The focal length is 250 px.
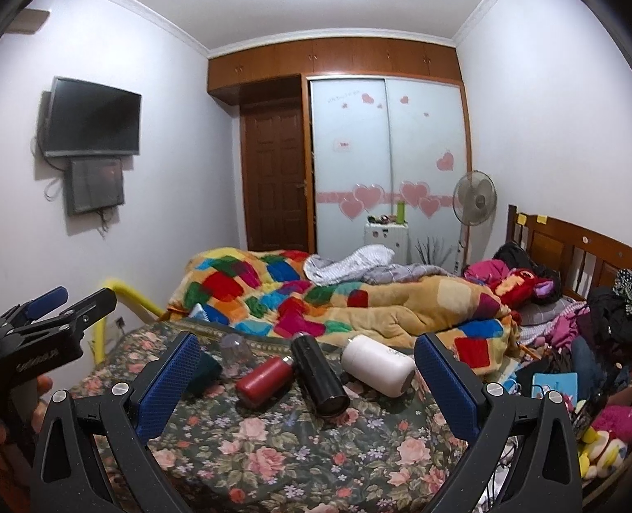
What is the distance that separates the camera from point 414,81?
182.1cm

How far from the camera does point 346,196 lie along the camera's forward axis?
223.8 cm

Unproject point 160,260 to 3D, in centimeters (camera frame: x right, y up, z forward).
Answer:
(-114.2, -2.0, 162.0)

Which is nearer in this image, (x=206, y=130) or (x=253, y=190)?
(x=206, y=130)

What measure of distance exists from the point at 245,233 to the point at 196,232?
38.43 inches

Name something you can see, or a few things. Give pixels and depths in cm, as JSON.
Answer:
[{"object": "standing fan", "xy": [475, 198], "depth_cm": 156.3}, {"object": "brown door", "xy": [276, 177], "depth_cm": 284.9}, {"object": "dark green cup", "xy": [206, 372], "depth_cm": 42.8}, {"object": "red bottle", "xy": [264, 380], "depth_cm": 40.5}, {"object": "white bottle", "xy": [377, 364], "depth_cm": 41.1}, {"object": "floral bedspread", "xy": [272, 452], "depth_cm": 30.6}]

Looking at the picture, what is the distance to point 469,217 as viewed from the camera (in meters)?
1.642

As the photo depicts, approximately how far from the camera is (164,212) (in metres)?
1.658

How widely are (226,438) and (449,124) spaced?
2.593 m

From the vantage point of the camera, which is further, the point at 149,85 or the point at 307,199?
the point at 307,199

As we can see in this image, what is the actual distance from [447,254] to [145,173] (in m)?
2.592

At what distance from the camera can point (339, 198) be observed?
225.4 cm

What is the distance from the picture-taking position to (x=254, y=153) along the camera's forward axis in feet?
9.185

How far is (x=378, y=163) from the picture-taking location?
2115 mm

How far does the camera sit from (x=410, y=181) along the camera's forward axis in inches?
82.98

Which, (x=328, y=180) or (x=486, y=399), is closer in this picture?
(x=486, y=399)

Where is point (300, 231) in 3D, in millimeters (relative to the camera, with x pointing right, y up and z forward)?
(-178, 294, 2977)

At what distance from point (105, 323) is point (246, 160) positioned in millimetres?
2394
